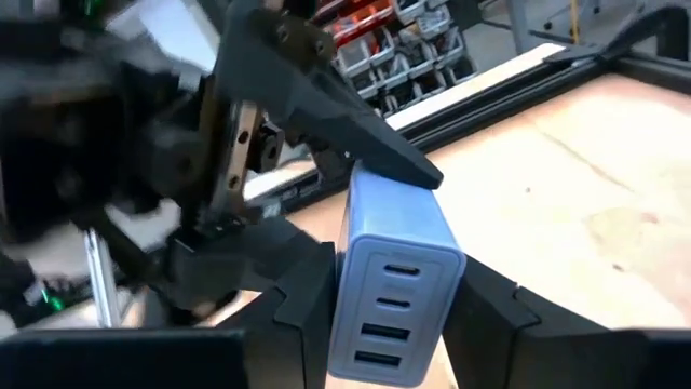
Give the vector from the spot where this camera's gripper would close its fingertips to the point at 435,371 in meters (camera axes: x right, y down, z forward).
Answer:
(0.049, 0.097, 0.125)

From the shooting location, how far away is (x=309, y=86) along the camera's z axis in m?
0.105

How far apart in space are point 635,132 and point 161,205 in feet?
1.279

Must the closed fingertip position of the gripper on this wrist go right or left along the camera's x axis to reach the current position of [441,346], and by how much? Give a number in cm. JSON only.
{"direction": "right", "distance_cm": 5.5}

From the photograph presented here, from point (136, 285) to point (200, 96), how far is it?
0.526m

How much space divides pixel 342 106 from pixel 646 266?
238 mm

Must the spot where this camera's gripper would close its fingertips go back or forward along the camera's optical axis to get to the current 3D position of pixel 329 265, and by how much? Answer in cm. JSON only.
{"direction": "back", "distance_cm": 2.2}

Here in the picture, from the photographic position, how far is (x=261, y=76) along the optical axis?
10.5 centimetres

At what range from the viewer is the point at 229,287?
5.72 inches

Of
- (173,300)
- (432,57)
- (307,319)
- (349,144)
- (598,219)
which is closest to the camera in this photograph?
(307,319)

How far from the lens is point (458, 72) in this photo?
198.7 cm

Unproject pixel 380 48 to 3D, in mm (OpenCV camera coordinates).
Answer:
(184, -829, 1927)

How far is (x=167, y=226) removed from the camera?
14.0 cm

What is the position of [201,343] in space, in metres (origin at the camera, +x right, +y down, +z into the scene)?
(-0.015, 0.014, 0.035)

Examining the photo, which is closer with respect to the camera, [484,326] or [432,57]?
[484,326]

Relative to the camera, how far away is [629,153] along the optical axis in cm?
30.3

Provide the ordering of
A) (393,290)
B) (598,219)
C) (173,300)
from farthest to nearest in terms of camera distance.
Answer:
1. (598,219)
2. (173,300)
3. (393,290)

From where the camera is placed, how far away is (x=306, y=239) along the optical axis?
0.479 ft

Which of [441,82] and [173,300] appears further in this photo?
[441,82]

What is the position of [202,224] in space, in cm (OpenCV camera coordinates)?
(-5.9, 1.0, 14.3)

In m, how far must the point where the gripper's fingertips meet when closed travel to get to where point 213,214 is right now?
0.079

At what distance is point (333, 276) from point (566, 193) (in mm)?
288

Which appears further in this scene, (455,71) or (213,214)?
(455,71)

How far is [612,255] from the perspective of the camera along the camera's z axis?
0.240 m

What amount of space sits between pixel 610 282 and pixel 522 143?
0.653ft

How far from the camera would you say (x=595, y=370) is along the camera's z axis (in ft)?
0.141

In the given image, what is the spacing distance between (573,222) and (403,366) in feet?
0.818
